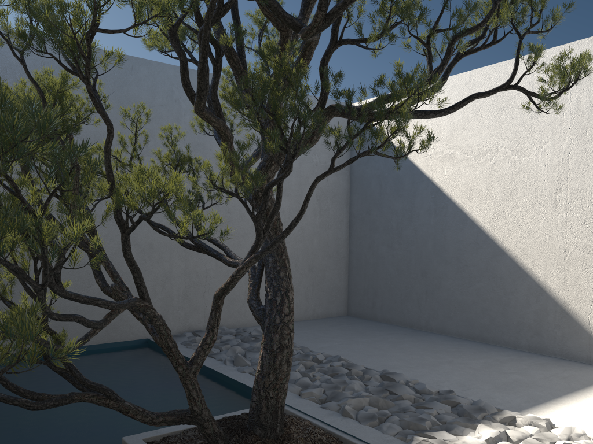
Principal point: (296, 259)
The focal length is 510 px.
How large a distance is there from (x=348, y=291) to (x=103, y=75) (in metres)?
3.81

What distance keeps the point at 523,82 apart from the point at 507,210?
1187mm

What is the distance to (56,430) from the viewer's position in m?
2.87

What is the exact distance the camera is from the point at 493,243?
5041 mm

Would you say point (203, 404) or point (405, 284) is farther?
point (405, 284)

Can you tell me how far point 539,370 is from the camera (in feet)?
13.5

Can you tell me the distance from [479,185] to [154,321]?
13.6 feet

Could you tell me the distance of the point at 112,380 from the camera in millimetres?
3847

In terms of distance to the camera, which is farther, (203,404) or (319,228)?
(319,228)

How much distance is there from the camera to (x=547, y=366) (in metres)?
4.24

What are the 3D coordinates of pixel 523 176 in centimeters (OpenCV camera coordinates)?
(212, -78, 478)

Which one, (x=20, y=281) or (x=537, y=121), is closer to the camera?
(x=20, y=281)

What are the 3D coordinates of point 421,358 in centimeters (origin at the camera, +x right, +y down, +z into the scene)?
(110, 87, 448)

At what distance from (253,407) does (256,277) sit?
63 cm

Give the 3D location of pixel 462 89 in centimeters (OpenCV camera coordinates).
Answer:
(172, -175, 528)

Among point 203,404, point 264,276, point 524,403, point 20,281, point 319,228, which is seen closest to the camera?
point 20,281

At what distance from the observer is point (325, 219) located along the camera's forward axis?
644 cm

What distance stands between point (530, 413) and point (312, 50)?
8.20ft

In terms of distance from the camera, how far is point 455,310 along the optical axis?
5.41 m

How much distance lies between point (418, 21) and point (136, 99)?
3.72 meters

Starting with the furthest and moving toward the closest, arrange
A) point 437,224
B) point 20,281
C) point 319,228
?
point 319,228
point 437,224
point 20,281

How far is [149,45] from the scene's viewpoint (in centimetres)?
259

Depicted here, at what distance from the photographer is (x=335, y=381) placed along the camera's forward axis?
3.65 metres
